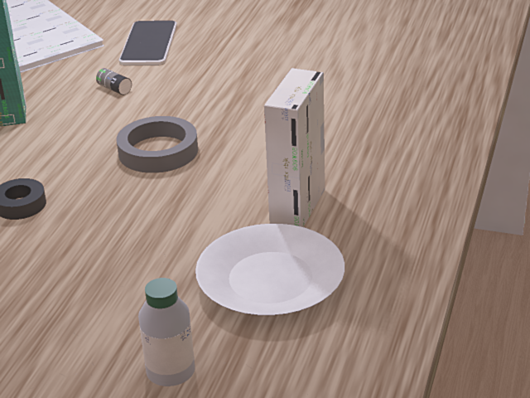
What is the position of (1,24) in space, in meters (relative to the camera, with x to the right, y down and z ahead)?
(-0.344, -0.227, 1.399)

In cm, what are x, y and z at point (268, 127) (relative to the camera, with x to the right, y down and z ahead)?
(0.4, -7.9, 117.9)

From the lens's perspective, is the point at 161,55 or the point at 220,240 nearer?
the point at 220,240

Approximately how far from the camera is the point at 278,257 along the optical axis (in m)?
1.198

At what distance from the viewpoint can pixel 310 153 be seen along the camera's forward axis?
1230 mm

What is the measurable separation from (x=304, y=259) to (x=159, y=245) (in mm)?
171

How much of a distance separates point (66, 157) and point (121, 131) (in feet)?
0.259

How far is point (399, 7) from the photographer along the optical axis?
69.14 inches

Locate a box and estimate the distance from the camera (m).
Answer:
[295,147], 1.181 m

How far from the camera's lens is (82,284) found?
3.864ft

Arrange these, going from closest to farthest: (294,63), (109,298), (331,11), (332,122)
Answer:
(109,298) < (332,122) < (294,63) < (331,11)

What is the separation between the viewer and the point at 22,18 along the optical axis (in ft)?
5.750

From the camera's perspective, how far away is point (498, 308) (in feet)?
7.400

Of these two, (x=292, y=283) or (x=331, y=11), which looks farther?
(x=331, y=11)

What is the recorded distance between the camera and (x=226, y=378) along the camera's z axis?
1.045m

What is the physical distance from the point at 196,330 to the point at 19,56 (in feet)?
2.309

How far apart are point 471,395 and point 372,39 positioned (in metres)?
0.766

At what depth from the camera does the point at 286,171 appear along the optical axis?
1203mm
